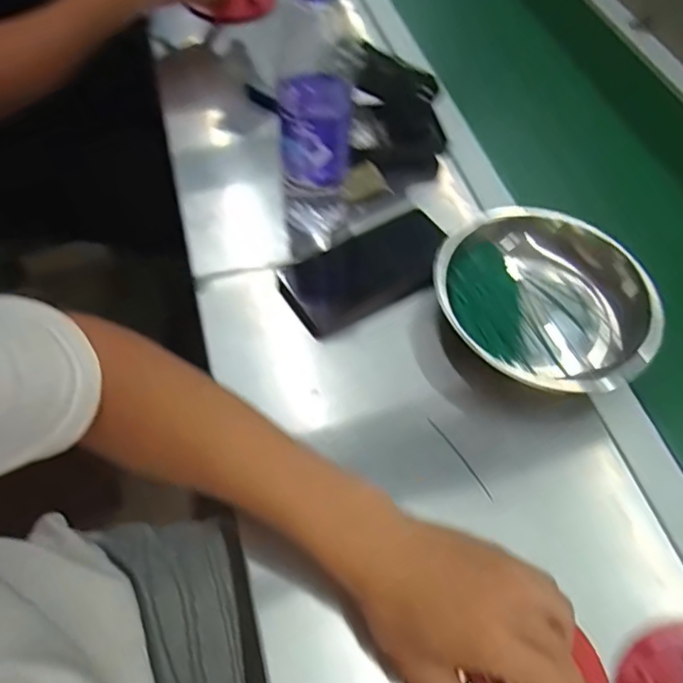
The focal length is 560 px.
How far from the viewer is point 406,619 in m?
0.316

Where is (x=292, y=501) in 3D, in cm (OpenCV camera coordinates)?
(-3.2, 10.3, 36.0)

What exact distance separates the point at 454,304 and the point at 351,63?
0.253 metres

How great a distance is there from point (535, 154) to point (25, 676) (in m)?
1.297

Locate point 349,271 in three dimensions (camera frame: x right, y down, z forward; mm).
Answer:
(8, -65, 523)

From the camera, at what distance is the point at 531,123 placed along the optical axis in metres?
1.262

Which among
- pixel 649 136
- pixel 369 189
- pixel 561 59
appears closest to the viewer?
pixel 369 189

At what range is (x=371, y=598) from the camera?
32.8 cm

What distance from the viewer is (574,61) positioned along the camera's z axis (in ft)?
3.762

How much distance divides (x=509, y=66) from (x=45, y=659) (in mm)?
1351

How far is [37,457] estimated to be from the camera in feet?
0.926

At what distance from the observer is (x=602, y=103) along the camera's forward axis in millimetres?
1111

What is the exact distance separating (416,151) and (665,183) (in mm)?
693

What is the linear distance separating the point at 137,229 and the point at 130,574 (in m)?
0.563

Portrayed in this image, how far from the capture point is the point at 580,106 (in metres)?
1.195

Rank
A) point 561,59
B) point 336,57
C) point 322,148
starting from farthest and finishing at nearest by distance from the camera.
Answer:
point 561,59 → point 336,57 → point 322,148

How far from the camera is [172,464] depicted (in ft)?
1.226

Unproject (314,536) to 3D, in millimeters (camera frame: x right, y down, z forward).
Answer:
(-17, 122, 350)

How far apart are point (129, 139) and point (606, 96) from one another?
35.19 inches

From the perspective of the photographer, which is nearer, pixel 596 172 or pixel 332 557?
pixel 332 557

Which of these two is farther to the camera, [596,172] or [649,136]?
[596,172]

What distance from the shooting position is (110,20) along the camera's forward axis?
0.689 m

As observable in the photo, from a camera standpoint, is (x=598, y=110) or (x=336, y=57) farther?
(x=598, y=110)
